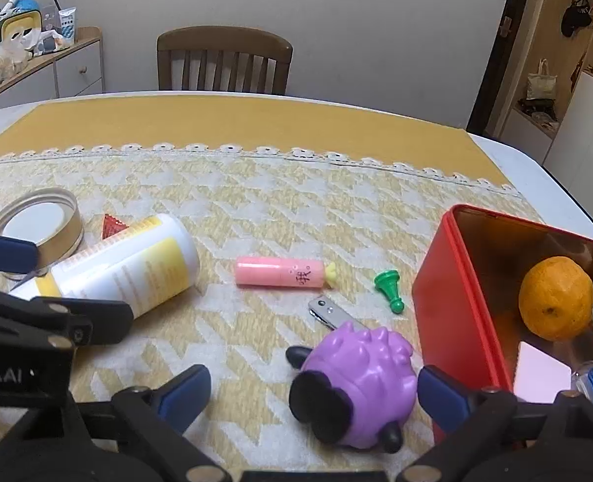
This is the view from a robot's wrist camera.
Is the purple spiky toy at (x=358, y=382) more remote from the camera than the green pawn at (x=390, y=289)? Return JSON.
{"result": false}
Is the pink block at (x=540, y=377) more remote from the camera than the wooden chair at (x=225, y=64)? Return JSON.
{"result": false}
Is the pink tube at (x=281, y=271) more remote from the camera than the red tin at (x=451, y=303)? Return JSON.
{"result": true}
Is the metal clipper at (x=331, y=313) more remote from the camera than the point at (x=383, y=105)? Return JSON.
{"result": false}
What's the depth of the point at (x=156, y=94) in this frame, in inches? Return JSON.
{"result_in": 18.6}
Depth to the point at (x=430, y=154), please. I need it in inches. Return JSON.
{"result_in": 16.1}
